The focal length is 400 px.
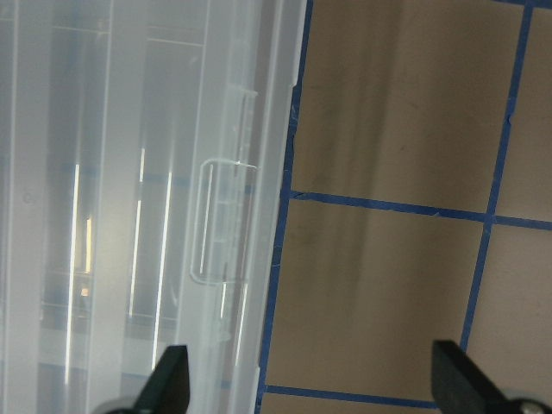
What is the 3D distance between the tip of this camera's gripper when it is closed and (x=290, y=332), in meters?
0.328

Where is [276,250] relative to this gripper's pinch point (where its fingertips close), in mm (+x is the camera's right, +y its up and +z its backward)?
(-16, 7, -301)

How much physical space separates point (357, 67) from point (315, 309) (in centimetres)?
27.8

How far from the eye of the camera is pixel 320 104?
43.8cm

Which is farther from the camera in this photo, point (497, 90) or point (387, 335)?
point (387, 335)

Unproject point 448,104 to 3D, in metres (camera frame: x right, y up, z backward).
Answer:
(0.185, 0.110, -0.440)

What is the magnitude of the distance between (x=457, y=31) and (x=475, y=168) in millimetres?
151

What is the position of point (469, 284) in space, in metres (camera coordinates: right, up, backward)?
(0.222, -0.094, -0.470)

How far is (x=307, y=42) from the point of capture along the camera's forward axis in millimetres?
428

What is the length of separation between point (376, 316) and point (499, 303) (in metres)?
0.148

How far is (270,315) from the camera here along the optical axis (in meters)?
0.471

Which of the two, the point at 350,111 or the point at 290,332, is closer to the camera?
the point at 350,111

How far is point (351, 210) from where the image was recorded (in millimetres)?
455

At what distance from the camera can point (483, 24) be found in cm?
42.9

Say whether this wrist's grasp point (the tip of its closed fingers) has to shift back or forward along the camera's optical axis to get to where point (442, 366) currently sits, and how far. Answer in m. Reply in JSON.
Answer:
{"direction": "back", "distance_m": 0.023}

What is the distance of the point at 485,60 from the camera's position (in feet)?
1.424

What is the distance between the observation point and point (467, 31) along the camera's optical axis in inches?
16.90

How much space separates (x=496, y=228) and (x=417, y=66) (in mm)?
205

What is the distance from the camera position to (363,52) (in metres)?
0.431

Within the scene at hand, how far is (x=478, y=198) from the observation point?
455 millimetres

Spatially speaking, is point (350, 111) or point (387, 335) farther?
point (387, 335)

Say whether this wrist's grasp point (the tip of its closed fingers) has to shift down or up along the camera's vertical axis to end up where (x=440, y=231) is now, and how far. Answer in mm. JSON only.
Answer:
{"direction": "up", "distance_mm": 29}

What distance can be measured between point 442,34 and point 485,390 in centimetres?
41.2

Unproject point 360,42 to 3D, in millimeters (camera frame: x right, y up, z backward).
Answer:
(85, 174, -429)

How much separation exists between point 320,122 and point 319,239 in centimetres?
13.2
